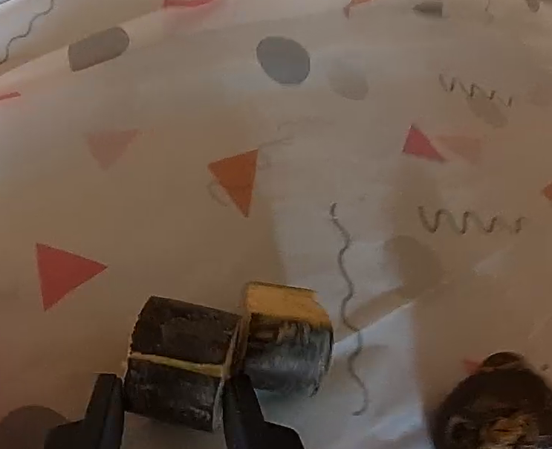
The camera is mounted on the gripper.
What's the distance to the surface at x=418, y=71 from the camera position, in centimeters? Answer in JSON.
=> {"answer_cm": 27.5}
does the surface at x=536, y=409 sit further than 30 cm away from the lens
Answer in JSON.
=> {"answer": false}
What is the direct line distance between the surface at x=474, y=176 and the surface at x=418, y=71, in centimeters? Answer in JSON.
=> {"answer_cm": 8.4}
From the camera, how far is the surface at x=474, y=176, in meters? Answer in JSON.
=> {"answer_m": 0.232}
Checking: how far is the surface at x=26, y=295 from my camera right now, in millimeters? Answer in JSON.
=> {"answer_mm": 143}
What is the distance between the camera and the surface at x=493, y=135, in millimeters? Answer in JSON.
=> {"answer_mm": 258}
